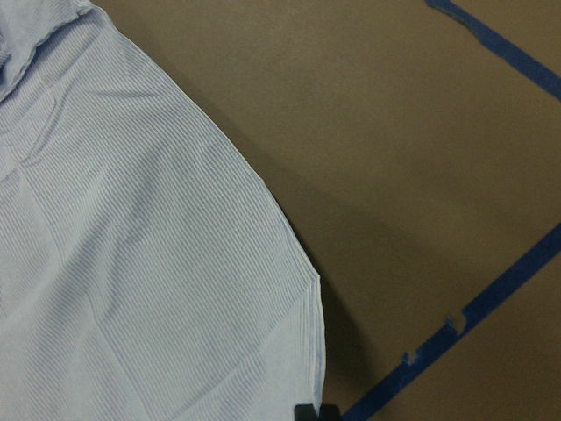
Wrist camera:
**Measured from the camera, is the spot at (50,110) farther than the spot at (192,308)?
A. Yes
B. No**
A.

**what depth is the spot at (435,253) at
A. 58.3 cm
B. 22.0 cm
C. 35.8 cm**
B.

**For this image, determine the depth of the spot at (150,59).
A. 30.6 cm
B. 44.8 cm**
A.

**The spot at (50,110) to the spot at (64,260), how far?
A. 12.7 cm
B. 8.1 cm**
A.

**How far is it from the spot at (214,204) over to the spot at (192,308)?
A. 6.8 cm
B. 12.9 cm**
A.

**Where along the depth axis is the spot at (64,260), counting from the camera?
A. 58.6 cm
B. 41.1 cm
C. 20.3 cm
D. 28.9 cm**
D.

